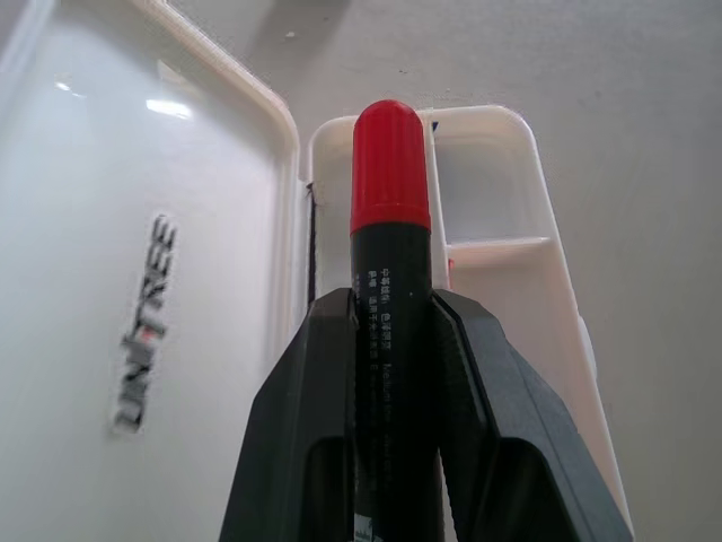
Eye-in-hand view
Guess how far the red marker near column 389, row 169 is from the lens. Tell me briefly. The depth is 3.8 in.
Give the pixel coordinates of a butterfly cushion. No butterfly cushion in view, so I can't say.
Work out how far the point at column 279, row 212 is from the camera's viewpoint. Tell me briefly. Depth: 6.7 in.
